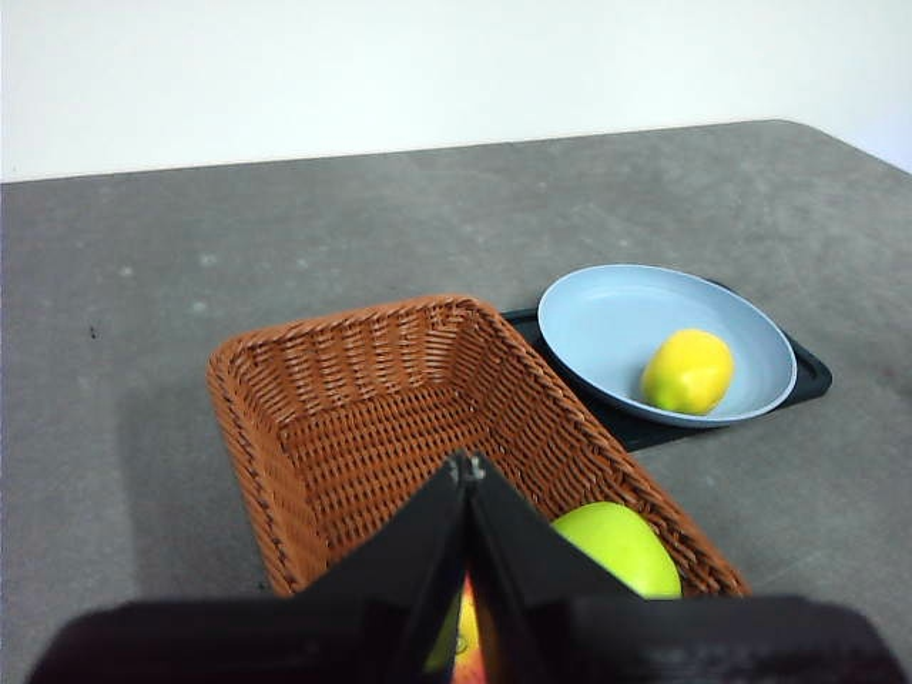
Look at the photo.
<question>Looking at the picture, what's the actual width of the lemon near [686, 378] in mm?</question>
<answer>54</answer>
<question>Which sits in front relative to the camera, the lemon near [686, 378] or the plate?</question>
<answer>lemon</answer>
